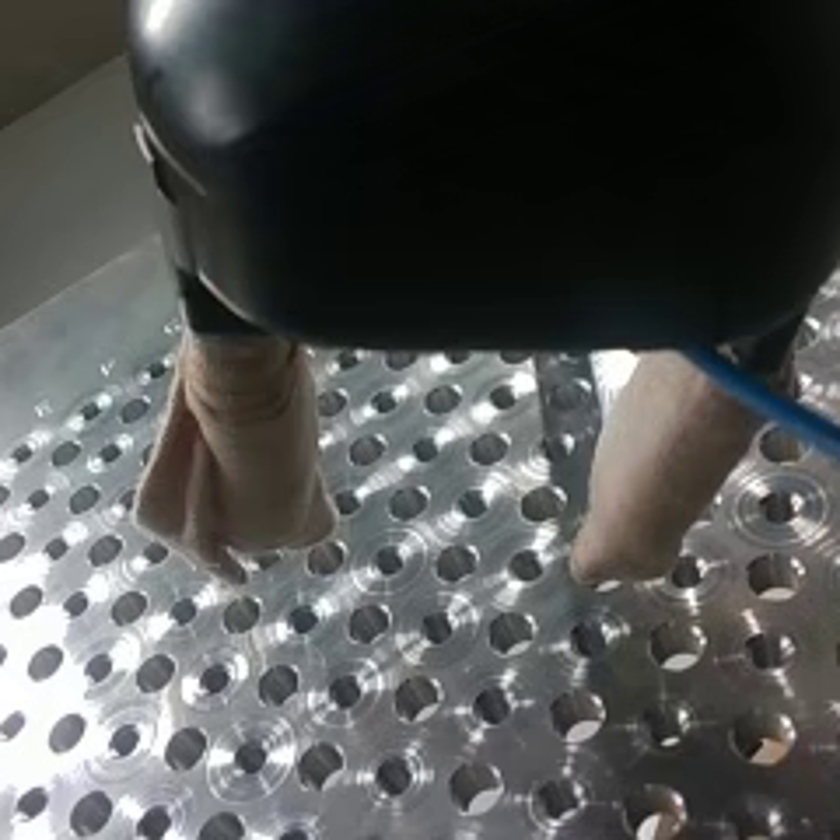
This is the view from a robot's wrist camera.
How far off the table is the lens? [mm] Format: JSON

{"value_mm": 156}

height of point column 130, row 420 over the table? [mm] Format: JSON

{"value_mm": 0}

